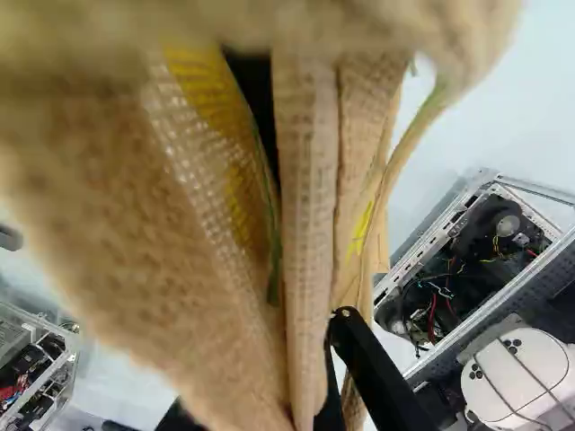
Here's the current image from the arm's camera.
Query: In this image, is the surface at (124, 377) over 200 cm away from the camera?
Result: no
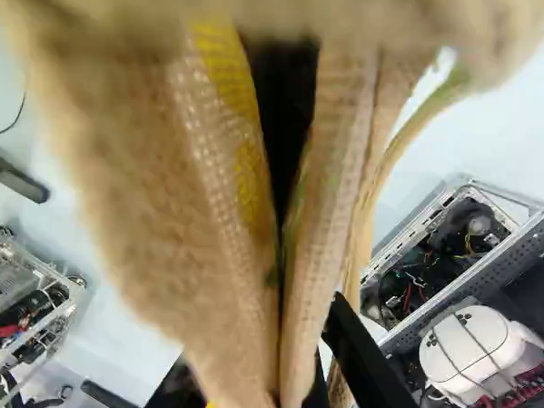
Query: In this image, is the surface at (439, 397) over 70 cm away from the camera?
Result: no
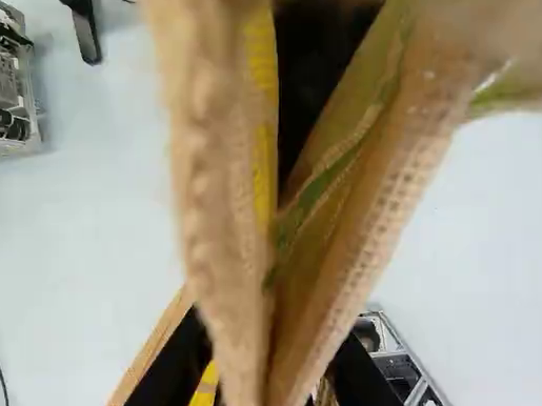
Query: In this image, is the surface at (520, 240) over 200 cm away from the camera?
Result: no
